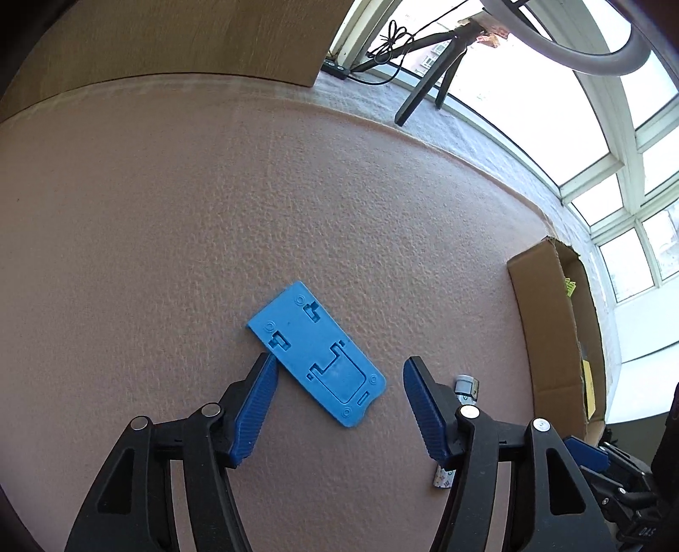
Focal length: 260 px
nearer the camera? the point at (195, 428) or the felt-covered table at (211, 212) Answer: The point at (195, 428).
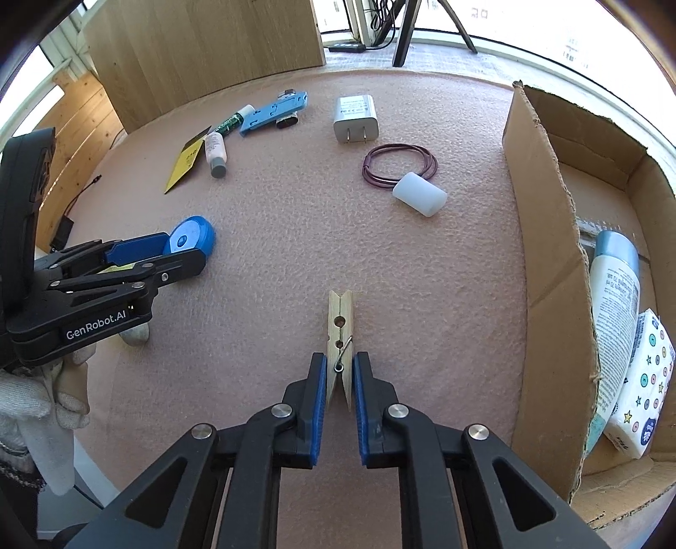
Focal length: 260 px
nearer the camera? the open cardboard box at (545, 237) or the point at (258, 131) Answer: The open cardboard box at (545, 237).
